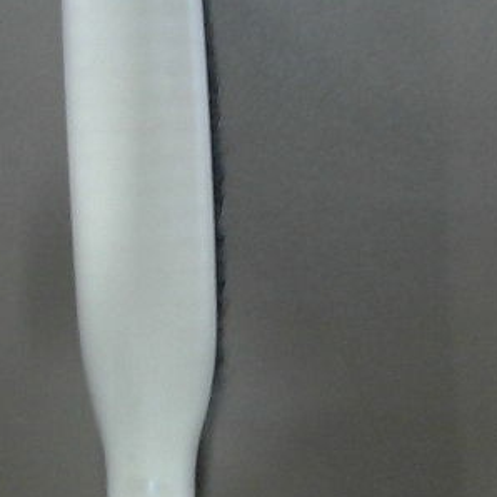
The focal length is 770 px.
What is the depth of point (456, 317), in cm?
26.0
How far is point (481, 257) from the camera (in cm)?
25.9
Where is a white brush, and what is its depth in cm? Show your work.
Position in the image: (137, 100)
Edges: (77, 281), (214, 275)
Span in pixels = sqrt((214 - 77)**2 + (281 - 275)**2) = 137 px
Physical span ~ 4.4 cm
Depth = focal length * physical span / span in pixels = 770 * 4.4 / 137 = 24.7 cm
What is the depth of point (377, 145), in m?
0.263
